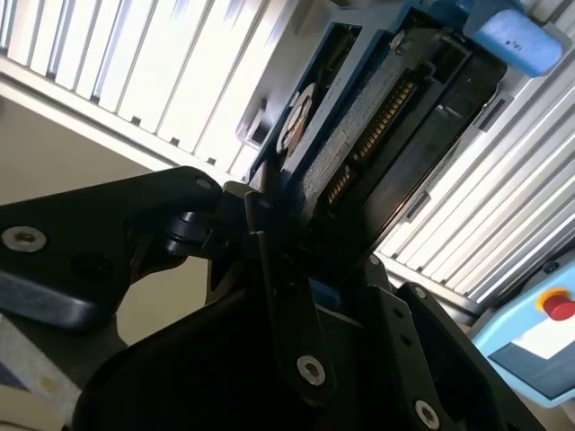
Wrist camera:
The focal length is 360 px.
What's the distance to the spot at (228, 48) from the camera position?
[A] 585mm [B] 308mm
B

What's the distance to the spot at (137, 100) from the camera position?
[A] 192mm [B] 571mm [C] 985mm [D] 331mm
D

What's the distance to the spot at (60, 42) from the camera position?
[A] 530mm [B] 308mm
B

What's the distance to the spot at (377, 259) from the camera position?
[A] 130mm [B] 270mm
A

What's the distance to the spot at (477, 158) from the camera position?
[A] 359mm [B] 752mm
A

